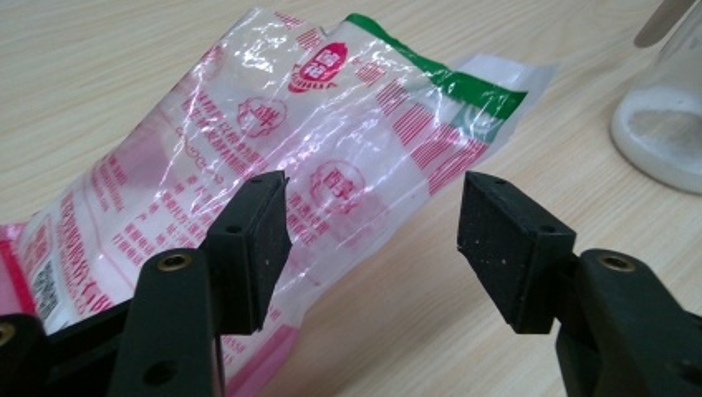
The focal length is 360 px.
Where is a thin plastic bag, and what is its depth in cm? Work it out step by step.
Position in the image: (325, 106)
Opposite edges: (179, 82), (361, 260)
Size in the image = √((361 − 179)² + (260 − 82)²) = 255 px
Physical size ≈ 9.6 cm
Distance = focal length × physical size / size in the image = 360 × 9.6 / 255 = 13.6 cm
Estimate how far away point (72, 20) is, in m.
0.303
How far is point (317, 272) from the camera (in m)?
0.123
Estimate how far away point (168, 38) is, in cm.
28.6
